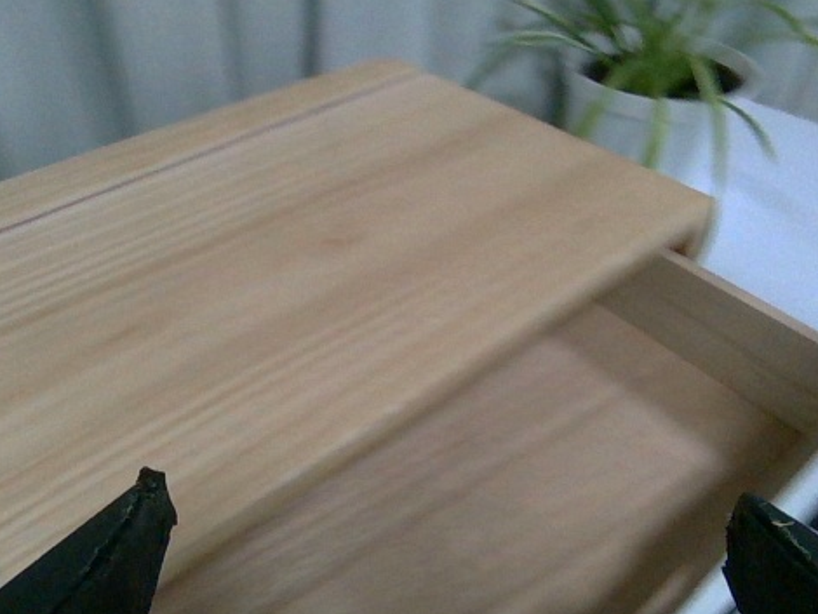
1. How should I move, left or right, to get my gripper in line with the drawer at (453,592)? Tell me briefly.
I'm going with right.
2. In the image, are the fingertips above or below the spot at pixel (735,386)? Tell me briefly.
In the image, the fingertips are below the spot at pixel (735,386).
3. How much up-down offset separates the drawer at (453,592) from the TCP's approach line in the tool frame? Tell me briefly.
The drawer at (453,592) is 165 millimeters down.
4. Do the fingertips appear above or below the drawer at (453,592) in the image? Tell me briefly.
The fingertips appear above the drawer at (453,592) in the image.
